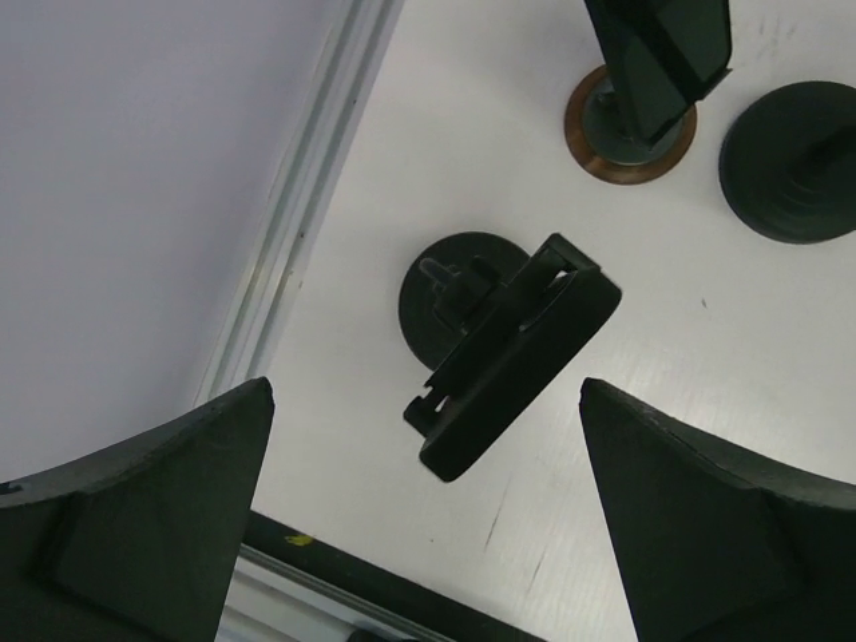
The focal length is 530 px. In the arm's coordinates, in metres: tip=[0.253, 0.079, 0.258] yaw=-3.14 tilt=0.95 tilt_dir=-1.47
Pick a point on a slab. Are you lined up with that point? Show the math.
Slab: at (662, 54)
Going straight down, the gripper lands at: (477, 371)
Gap right in the image ~ 0.108 m
Gap up in the image ~ 0.174 m
Image right, in the arm's axes = (cos(yaw), sin(yaw)) = (cos(-3.14), sin(-3.14)) = (-1.000, -0.002)
Image up, in the arm's axes = (-sin(yaw), cos(yaw)) = (0.002, -1.000)
Move = gap right * image right + gap up * image up = 0.108 * (-1.000, -0.002) + 0.174 * (0.002, -1.000) = (-0.108, -0.174) m
Target = tip + move = (0.253, 0.079) + (-0.108, -0.174) = (0.145, -0.095) m
Length of the move = sqrt((-0.108)**2 + (-0.174)**2) = 0.205 m
Lined up (within 0.02 m)? 0.205 >= 0.02, so no
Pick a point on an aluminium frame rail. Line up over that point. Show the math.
Aluminium frame rail: at (301, 229)
Going straight down, the gripper lands at: (477, 371)
Gap right in the image ~ -0.144 m
Gap up in the image ~ 0.117 m
Image right, in the arm's axes = (cos(yaw), sin(yaw)) = (cos(-3.14), sin(-3.14)) = (-1.000, -0.002)
Image up, in the arm's axes = (-sin(yaw), cos(yaw)) = (0.002, -1.000)
Move = gap right * image right + gap up * image up = -0.144 * (-1.000, -0.002) + 0.117 * (0.002, -1.000) = (0.144, -0.117) m
Target = tip + move = (0.253, 0.079) + (0.144, -0.117) = (0.397, -0.038) m
Length of the move = sqrt(0.144**2 + (-0.117)**2) = 0.186 m
Already lined up (within 0.02 m)? 0.186 >= 0.02, so no
